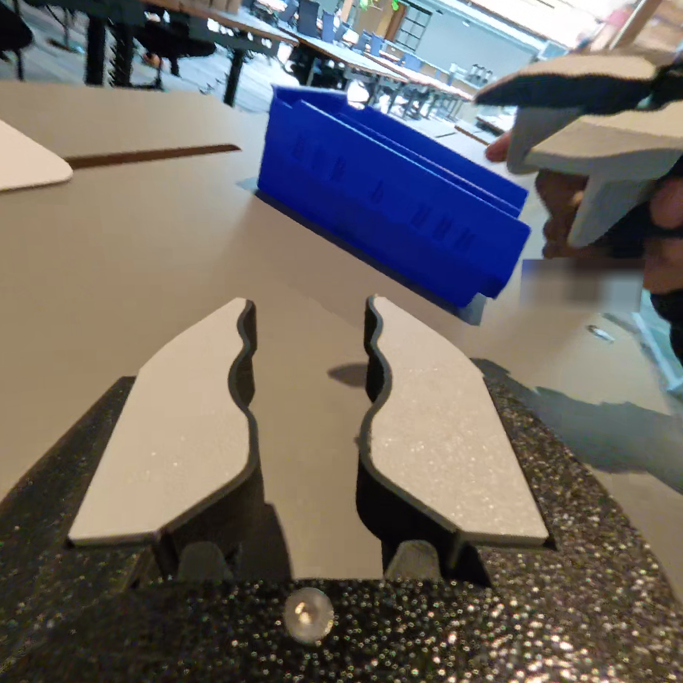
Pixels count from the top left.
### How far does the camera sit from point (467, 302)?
Somewhere near 43.0 centimeters.

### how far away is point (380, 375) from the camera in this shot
I'd estimate 9.9 centimeters.

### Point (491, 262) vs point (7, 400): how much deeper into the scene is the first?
It's 23.0 centimeters deeper.

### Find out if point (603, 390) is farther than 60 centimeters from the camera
No

